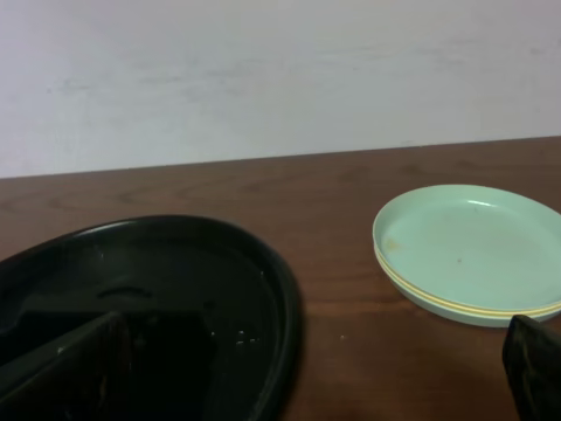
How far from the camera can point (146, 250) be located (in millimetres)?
436

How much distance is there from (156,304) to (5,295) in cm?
17.3

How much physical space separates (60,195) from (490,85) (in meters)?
0.67

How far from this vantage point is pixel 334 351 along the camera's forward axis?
286mm

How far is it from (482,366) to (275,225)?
0.26 meters

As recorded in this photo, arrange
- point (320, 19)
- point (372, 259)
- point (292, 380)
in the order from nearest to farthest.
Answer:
1. point (292, 380)
2. point (372, 259)
3. point (320, 19)

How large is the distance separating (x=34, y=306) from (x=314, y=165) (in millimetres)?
381

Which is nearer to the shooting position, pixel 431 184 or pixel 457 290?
pixel 457 290

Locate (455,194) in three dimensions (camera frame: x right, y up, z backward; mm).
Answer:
(192, 17, -401)

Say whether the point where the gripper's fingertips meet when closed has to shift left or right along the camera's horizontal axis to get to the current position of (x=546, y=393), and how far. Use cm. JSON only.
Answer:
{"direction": "right", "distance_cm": 4.9}

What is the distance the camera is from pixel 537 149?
507mm

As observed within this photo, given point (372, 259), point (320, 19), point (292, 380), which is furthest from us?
point (320, 19)

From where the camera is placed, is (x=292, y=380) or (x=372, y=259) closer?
(x=292, y=380)

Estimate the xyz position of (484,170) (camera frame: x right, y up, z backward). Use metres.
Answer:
(0.271, 0.053, -0.480)

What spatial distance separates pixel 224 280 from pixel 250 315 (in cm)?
5.8

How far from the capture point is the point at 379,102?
1.809 feet

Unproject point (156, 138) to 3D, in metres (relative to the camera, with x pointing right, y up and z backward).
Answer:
(-0.198, 0.116, -0.627)

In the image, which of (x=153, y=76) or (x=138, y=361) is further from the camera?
(x=153, y=76)

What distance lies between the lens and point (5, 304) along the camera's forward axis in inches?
15.80

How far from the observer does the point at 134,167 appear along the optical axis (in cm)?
66.4

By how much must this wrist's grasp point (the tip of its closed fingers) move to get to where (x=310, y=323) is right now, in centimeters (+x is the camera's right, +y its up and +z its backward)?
(1.7, -5.9, -21.9)

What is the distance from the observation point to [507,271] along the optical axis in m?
0.32

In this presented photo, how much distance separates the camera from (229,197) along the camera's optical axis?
0.53m

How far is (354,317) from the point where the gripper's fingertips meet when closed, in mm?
230

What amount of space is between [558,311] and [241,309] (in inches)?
9.87

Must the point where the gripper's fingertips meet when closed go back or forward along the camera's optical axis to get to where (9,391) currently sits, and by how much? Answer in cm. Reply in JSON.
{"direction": "back", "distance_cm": 3.1}

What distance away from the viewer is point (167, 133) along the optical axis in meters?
0.62
